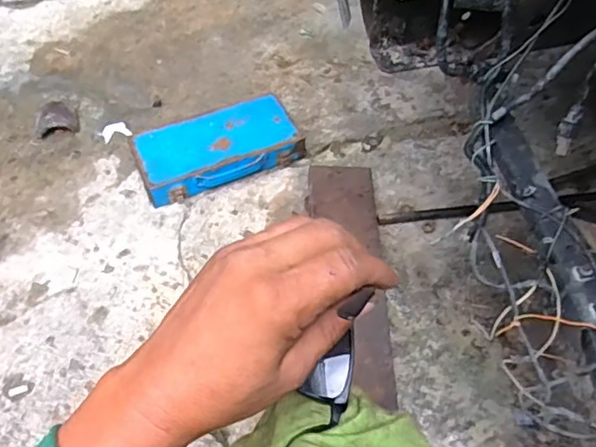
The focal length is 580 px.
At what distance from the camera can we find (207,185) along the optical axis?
1068 mm

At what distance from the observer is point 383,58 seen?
2.480ft

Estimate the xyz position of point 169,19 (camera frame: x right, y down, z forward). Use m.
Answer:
(-0.325, -0.518, 1.468)

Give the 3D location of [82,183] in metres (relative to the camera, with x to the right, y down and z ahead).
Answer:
(-0.420, -0.078, 1.127)

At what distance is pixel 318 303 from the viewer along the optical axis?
27.2cm

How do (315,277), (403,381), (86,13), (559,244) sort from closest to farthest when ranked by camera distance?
1. (315,277)
2. (559,244)
3. (403,381)
4. (86,13)

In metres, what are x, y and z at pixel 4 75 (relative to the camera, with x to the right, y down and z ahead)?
(-0.667, -0.337, 1.315)

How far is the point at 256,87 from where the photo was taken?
131.6 centimetres

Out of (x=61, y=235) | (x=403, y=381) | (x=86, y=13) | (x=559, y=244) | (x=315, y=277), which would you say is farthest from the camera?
(x=86, y=13)

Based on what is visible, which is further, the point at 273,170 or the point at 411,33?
the point at 273,170

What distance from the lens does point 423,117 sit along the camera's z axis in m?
1.28

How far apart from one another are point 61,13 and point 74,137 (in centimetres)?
46.5

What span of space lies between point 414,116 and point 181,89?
522 millimetres

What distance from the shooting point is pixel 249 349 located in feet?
0.88

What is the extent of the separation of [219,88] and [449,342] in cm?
75.9

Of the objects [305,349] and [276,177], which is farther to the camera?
[276,177]

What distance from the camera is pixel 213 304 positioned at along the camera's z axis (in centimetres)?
27.8

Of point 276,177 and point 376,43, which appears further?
point 276,177

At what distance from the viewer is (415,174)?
3.665 feet

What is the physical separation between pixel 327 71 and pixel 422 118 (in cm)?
25.5

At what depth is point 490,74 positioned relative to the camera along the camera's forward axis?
0.72 metres

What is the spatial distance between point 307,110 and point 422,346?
0.60m

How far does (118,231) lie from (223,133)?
0.28m
